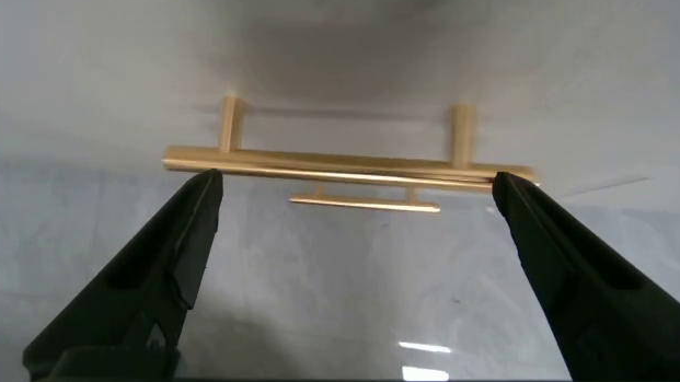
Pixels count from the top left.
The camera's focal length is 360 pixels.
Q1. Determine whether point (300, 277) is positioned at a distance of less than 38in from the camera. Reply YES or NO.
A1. YES

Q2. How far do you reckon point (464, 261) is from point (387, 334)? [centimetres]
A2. 16.0cm

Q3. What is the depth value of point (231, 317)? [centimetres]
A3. 57.2cm

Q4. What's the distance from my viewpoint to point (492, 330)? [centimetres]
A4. 51.9cm

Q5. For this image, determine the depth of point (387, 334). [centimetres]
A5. 53.7cm

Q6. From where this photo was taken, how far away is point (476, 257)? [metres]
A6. 0.532m

